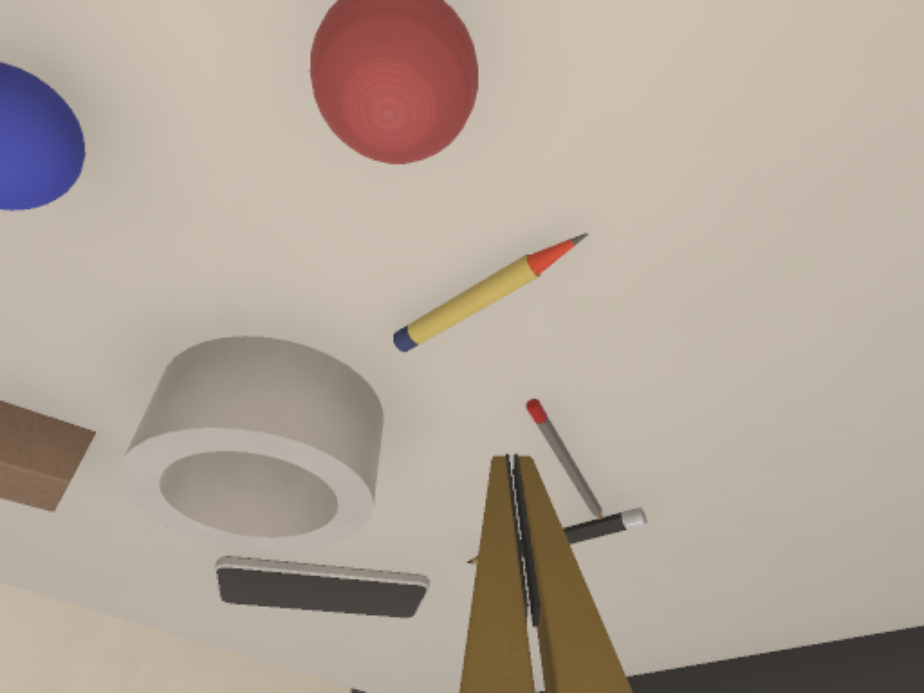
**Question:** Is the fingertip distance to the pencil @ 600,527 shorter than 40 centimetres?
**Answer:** Yes

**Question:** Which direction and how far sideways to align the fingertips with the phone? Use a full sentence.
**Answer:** To be in line with the phone, the fingertips should slide 11.3 centimetres to the left.

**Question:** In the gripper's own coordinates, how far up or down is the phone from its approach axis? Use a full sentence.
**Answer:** Viewed through the wrist-mounted camera, the phone is displaced vertically from the gripper's boresight by 29.5 centimetres down.

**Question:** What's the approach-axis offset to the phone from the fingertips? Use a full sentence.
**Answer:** Ignoring sideways offset, the phone is ahead of the fingertips along the approach axis by 21.2 centimetres.

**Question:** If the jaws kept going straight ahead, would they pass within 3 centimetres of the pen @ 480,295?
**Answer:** Yes

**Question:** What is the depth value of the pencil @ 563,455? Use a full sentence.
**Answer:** The camera's distance to the pencil @ 563,455 comes out to 30.5 centimetres.

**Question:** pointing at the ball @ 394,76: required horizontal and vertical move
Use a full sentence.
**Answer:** In the plane perpendicular to the gripper's axis, the tool must move to align with the ball @ 394,76 by 2.4 centimetres to the left and 6.1 centimetres up.

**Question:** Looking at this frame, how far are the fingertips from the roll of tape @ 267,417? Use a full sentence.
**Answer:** The roll of tape is located 14.4 centimetres from the end effector's fingertips.

